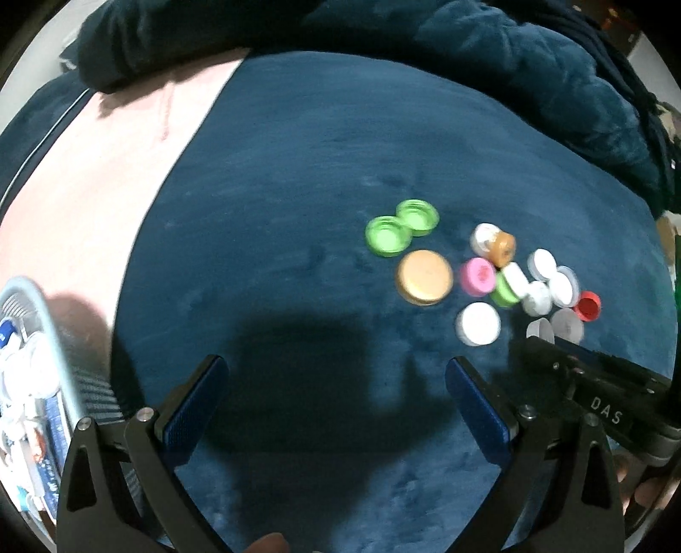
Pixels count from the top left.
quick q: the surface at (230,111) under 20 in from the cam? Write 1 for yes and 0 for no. 1
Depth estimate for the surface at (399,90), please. 267 mm or so.
